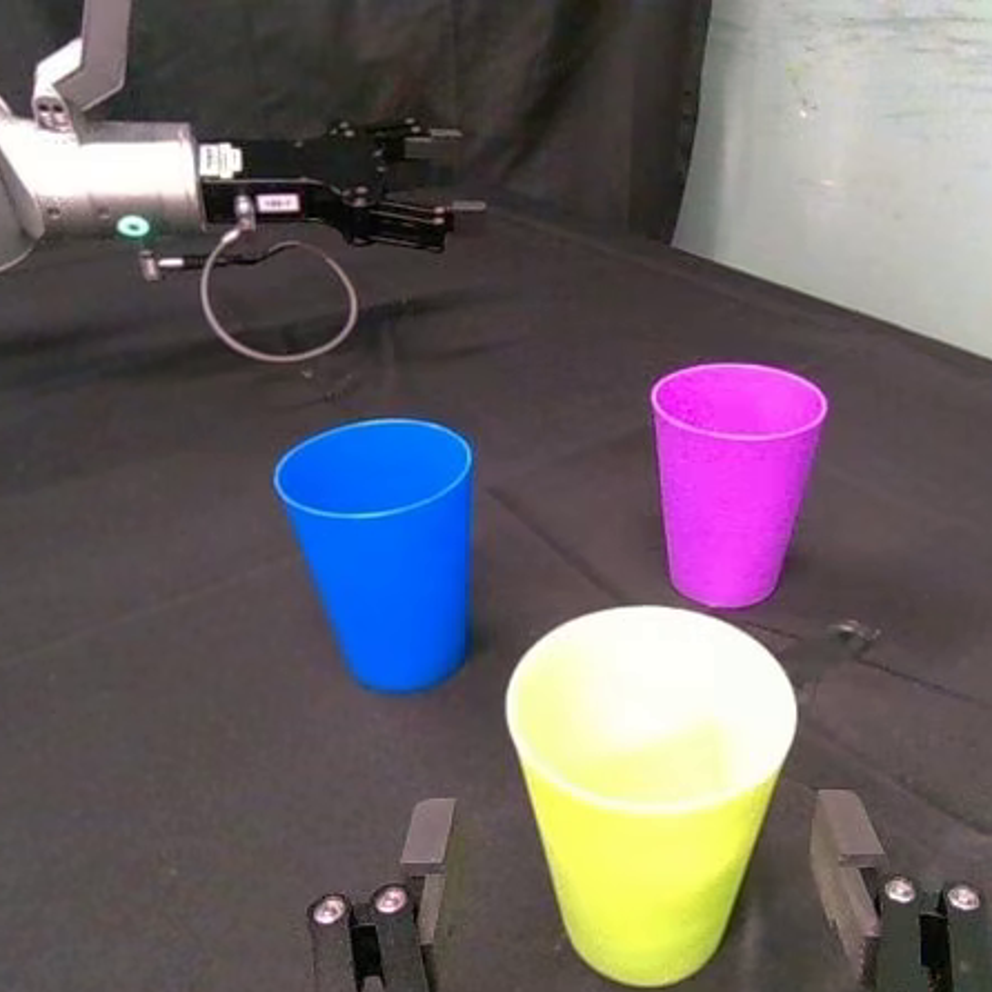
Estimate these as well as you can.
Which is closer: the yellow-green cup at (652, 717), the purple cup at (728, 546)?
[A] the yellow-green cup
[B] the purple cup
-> [A] the yellow-green cup
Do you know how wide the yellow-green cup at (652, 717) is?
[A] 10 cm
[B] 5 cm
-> [B] 5 cm
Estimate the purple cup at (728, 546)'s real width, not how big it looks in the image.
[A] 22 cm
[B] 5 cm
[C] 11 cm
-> [B] 5 cm
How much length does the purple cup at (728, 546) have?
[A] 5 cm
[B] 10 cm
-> [B] 10 cm
